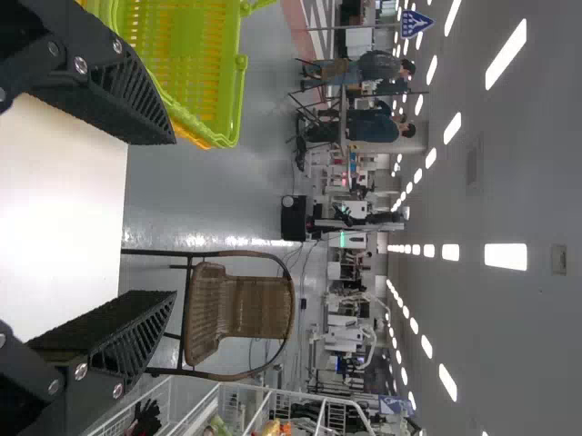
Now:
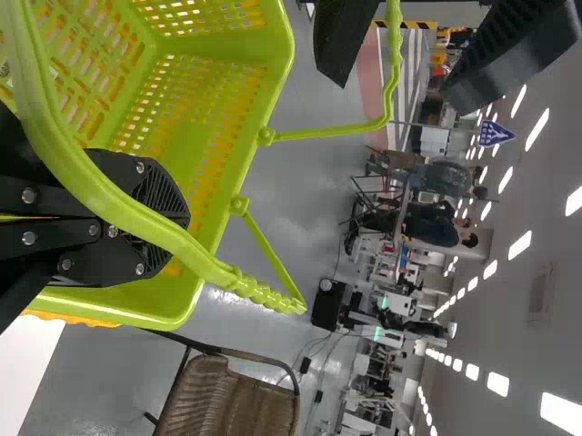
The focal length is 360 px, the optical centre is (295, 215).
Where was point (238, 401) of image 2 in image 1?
[242, 297]
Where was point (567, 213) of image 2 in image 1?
[488, 87]
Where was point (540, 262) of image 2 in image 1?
[471, 139]
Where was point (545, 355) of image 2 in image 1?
[483, 216]
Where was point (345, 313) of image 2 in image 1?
[311, 223]
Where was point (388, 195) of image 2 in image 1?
[327, 105]
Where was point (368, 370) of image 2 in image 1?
[341, 275]
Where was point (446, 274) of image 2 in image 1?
[393, 175]
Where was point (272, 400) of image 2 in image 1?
[269, 289]
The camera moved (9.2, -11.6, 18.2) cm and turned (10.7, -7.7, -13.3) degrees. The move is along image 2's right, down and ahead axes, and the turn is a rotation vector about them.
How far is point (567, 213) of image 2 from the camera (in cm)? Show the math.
Match in image 1: (488, 87)
Lens distortion: small
Corrected for the turn = (488, 87) rotated by (-10.7, 7.7, 13.3) degrees = (565, 205)
Shift in y = 205 - 213 = -8 px, too small to triangulate
Estimated depth ≈ 439.7 cm
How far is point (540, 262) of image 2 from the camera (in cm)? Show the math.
Match in image 1: (471, 139)
Lens distortion: small
Corrected for the turn = (471, 139) rotated by (-10.7, 7.7, 13.3) degrees = (539, 254)
Shift in y = 254 - 262 = -8 px, too small to triangulate
Estimated depth ≈ 483.5 cm
